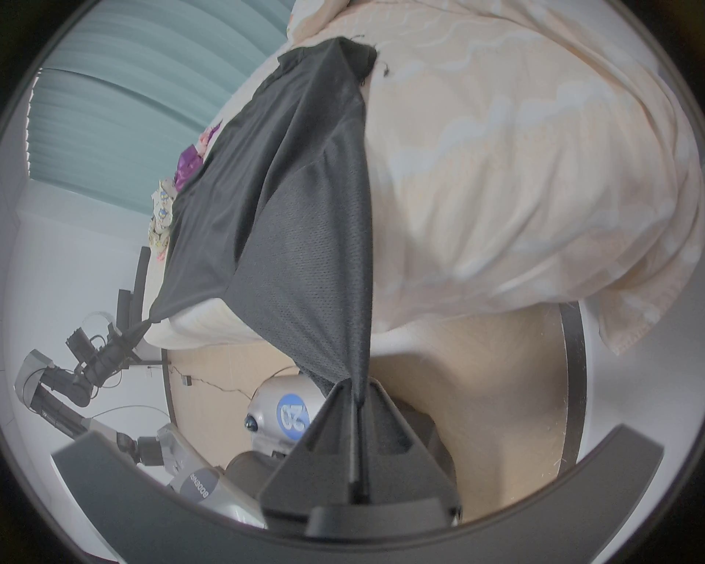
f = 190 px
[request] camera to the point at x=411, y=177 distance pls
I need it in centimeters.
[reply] Approximately 8.1 centimeters.
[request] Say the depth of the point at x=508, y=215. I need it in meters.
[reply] Close to 0.071 meters.
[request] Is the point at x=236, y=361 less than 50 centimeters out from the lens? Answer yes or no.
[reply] No
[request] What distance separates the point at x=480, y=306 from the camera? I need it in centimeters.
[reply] Roughly 16.7 centimeters from the viewpoint.
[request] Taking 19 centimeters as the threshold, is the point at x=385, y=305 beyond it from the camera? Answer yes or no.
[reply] No
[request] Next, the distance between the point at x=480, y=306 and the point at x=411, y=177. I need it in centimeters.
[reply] Estimated: 15.1 centimeters.
